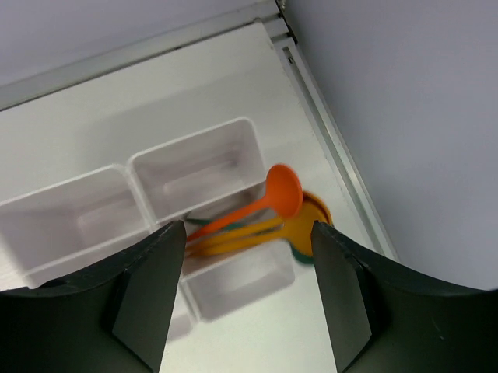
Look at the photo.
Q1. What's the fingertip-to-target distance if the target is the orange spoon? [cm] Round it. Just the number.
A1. 9

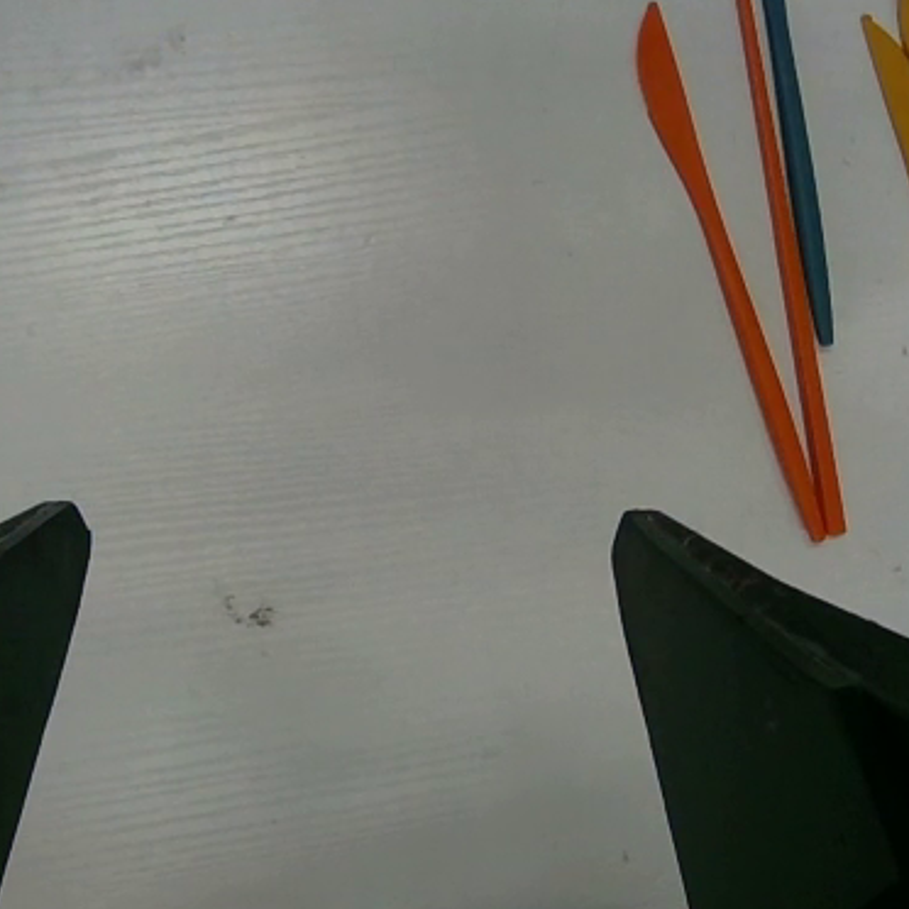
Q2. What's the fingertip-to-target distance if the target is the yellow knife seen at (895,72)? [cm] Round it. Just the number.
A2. 28

